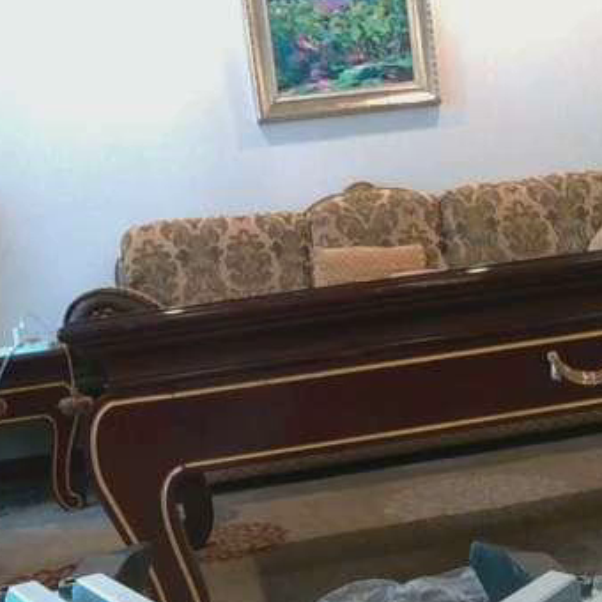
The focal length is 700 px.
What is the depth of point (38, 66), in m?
2.876
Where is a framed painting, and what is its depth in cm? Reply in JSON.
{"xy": [339, 32], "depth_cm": 297.3}
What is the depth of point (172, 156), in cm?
295.3
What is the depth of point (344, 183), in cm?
302.9
